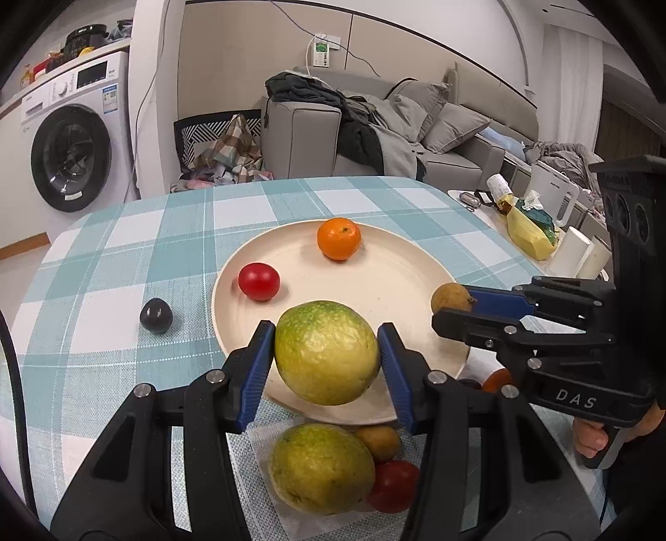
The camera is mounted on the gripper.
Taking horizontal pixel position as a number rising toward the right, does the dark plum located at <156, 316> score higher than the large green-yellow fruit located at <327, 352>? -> no
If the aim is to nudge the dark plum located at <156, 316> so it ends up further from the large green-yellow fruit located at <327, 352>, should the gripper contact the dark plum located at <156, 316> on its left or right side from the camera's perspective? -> right
